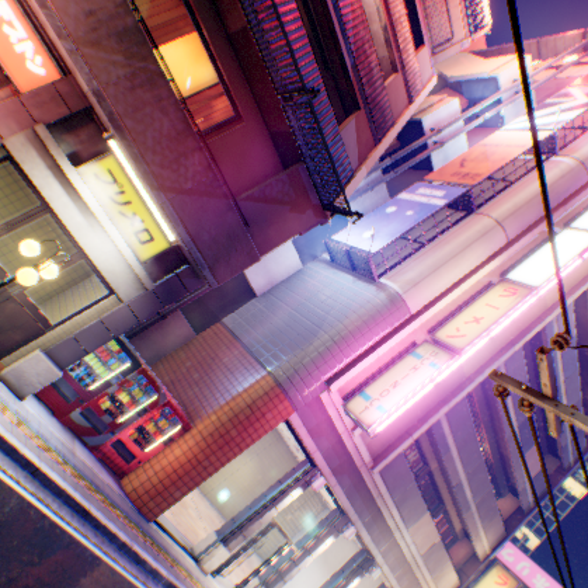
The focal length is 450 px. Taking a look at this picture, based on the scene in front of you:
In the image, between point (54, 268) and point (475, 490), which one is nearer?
point (54, 268)

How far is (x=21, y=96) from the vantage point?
26.6 feet

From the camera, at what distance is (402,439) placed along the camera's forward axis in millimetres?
14725

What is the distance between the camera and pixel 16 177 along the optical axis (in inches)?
434

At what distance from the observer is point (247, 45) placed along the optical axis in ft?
29.8

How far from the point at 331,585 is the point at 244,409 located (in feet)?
30.2

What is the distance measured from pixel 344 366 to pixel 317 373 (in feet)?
2.75

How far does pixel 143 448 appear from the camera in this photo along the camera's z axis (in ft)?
38.2

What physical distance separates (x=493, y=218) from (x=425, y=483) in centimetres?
1176

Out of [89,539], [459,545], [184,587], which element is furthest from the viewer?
[459,545]

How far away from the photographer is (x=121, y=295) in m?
9.68

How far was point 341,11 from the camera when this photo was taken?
37.4 ft

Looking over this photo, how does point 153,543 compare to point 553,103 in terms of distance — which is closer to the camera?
point 153,543

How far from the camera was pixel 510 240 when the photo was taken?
14.6 m

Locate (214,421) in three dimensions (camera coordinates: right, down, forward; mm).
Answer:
(-2056, 3387, 12017)

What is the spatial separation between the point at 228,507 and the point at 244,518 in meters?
9.52

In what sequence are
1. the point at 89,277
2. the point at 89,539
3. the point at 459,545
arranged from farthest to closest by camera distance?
1. the point at 459,545
2. the point at 89,277
3. the point at 89,539

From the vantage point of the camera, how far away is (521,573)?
88.4 feet

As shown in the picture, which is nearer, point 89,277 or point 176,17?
point 176,17

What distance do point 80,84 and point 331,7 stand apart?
6.38 m

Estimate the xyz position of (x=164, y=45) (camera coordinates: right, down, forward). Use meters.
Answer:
(-2.54, -4.97, 9.48)

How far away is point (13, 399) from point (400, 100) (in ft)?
43.9

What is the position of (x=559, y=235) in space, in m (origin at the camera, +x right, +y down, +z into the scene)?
(9.44, -2.08, 15.14)
